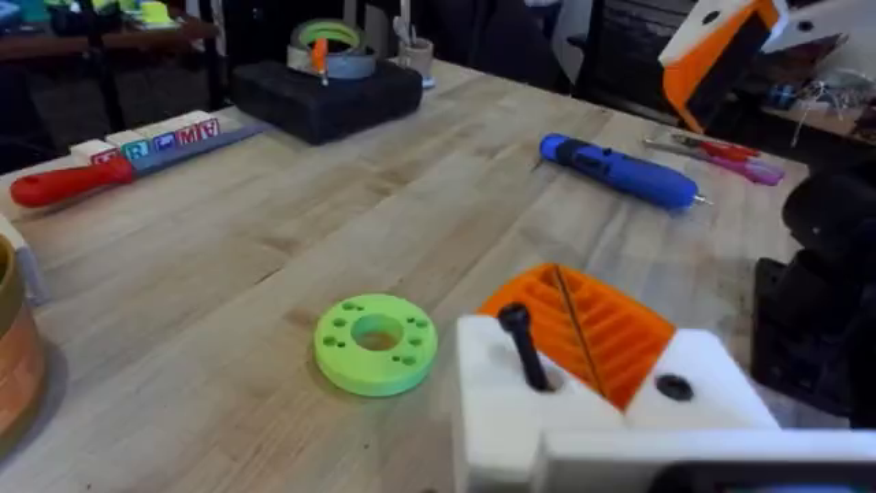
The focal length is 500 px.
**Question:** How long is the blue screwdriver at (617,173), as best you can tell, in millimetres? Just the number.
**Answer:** 208

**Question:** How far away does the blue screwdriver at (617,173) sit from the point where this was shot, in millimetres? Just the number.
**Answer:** 633

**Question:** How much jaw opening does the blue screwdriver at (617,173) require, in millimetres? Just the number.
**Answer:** 45

